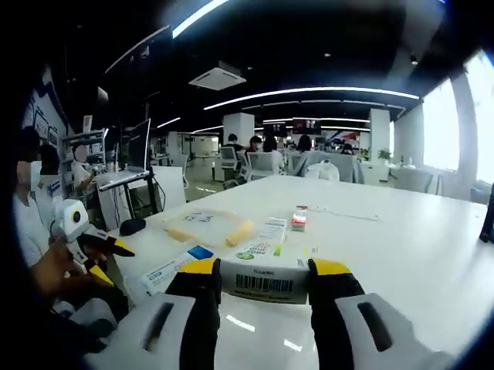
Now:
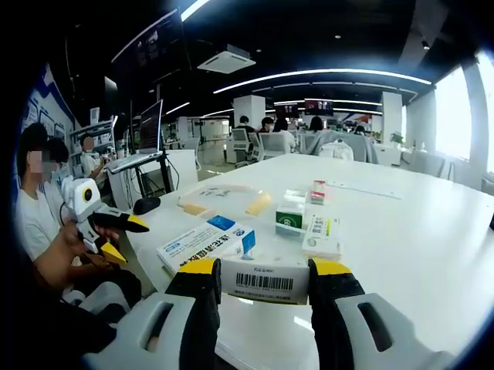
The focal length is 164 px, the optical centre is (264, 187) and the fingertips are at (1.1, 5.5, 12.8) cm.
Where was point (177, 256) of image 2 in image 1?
[159, 284]
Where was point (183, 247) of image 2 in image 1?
[164, 277]
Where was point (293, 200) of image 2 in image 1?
[274, 227]
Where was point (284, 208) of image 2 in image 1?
[264, 236]
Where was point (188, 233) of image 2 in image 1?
[169, 262]
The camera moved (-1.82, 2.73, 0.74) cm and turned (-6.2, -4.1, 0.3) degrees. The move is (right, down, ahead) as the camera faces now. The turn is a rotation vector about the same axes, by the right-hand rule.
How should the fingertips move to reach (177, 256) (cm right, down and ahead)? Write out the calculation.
In image 1: (159, 284)
Lens distortion: too large to triangulate
Depth by eye ≈ 16.8 cm
Right of the camera ≈ -10.7 cm
Down from the camera ≈ 8.4 cm
Offset = (right, down, depth) - fingertips = (-10.7, 8.4, 16.8) - (1.1, 5.5, 12.8) = (-11.8, 2.9, 4.0) cm
Is that point where the fingertips would close? no
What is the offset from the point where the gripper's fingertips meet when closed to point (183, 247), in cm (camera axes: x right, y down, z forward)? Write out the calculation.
In image 1: (164, 277)
Lens distortion: too large to triangulate
Depth by eye ≈ 18.4 cm
Right of the camera ≈ -10.6 cm
Down from the camera ≈ 7.8 cm
Offset = (right, down, depth) - fingertips = (-10.6, 7.8, 18.4) - (1.1, 5.5, 12.8) = (-11.7, 2.3, 5.6) cm
Is that point where the fingertips would close? no
